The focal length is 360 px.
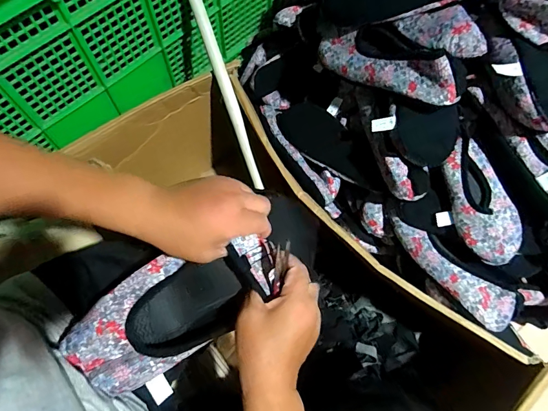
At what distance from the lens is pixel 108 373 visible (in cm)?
34.1

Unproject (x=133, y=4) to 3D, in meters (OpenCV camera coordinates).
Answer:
(-0.248, -0.353, 0.623)

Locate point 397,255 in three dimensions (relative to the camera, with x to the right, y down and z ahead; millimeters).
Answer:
(233, 96, 716)

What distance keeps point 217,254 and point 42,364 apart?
16.7 centimetres

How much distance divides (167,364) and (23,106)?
1.667 ft

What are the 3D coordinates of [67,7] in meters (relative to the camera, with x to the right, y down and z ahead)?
(-0.313, -0.300, 0.529)

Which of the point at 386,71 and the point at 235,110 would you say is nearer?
the point at 386,71

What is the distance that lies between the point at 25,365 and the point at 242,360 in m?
0.17

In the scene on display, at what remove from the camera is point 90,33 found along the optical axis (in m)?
0.59

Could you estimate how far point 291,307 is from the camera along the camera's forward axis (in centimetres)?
32.8

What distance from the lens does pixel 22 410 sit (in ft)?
0.79

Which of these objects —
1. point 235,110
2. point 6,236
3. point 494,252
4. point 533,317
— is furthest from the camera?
point 533,317

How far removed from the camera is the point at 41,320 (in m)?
0.37

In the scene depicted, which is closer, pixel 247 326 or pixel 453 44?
pixel 247 326

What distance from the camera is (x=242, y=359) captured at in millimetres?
319

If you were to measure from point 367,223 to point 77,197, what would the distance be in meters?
0.50

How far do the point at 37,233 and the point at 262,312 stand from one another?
0.42 meters

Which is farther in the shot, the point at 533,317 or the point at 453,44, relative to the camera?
the point at 533,317

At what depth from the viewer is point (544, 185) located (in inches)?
21.94

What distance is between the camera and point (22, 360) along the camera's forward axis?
26.3cm

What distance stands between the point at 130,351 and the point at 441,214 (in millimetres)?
498

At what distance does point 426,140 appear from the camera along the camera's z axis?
58.1cm

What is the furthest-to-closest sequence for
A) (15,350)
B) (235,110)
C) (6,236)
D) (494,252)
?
(235,110) → (494,252) → (6,236) → (15,350)
